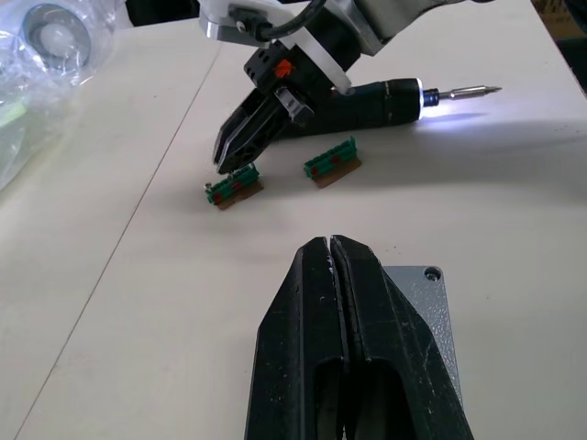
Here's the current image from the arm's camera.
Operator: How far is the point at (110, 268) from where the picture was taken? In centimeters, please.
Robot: about 27.3 cm
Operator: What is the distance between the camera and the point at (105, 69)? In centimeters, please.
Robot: about 48.4 cm
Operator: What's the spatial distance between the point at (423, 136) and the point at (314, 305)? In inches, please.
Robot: about 10.9 in
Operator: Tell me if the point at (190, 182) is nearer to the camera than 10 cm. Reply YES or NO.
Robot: NO
